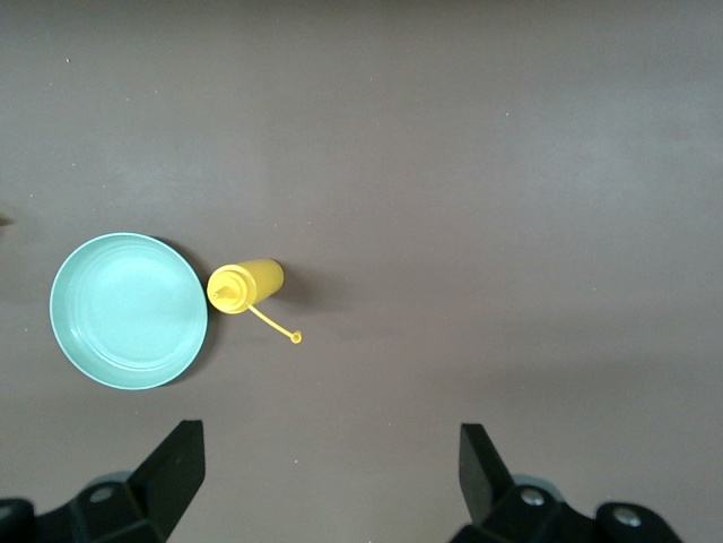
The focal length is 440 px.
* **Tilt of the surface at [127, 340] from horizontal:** 2°
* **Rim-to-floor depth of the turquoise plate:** 0.019 m
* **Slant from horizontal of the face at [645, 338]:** 0°
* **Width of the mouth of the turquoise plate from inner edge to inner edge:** 0.187 m
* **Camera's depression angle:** 84°
